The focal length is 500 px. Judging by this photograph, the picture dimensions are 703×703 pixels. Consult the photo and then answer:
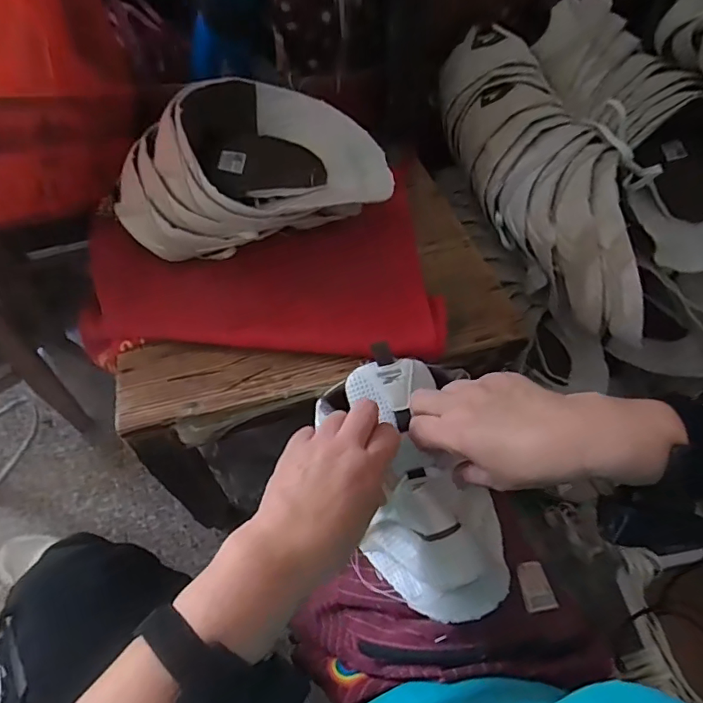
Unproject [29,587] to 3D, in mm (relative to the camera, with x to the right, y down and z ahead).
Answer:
(-254, 186, 392)

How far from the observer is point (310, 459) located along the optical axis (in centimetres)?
35.2

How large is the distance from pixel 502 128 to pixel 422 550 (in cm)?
48.0

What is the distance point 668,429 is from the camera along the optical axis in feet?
0.976

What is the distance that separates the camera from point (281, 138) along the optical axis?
20.98 inches

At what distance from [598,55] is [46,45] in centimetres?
60.2

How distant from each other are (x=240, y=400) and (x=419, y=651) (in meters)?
0.269

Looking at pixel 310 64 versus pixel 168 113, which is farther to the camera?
pixel 310 64

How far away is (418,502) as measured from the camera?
41.5cm

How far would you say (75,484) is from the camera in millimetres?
871

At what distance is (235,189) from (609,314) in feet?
1.407

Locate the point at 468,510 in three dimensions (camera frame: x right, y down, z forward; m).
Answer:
(0.097, 0.132, 0.412)

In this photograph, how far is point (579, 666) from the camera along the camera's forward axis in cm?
38.8

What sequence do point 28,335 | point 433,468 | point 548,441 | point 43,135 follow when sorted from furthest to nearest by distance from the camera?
point 28,335, point 43,135, point 433,468, point 548,441

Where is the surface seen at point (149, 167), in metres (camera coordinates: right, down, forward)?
(-0.194, -0.177, 0.476)

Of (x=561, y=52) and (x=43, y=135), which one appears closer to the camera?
(x=43, y=135)

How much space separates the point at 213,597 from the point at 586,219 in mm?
508

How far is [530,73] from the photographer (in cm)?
60.4

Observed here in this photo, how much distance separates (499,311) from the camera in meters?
0.547

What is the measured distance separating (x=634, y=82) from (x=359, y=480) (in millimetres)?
603

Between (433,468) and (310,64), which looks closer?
(433,468)

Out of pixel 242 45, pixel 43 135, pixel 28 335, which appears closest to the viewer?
pixel 43 135

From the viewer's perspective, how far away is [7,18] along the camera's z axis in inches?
16.03
